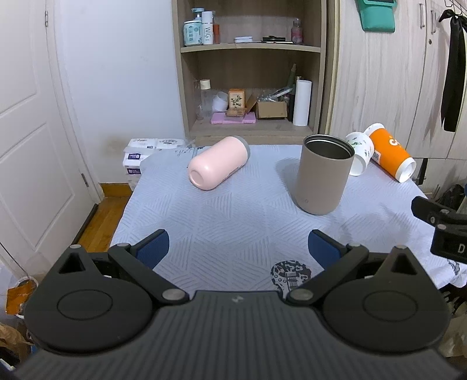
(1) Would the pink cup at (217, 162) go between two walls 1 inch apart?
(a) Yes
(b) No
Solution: b
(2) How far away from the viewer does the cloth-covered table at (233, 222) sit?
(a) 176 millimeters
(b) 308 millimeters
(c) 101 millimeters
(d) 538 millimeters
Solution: b
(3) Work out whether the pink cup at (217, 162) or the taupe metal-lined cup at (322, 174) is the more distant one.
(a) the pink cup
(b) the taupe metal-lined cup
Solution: a
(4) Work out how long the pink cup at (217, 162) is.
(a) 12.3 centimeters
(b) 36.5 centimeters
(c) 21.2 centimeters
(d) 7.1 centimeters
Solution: a
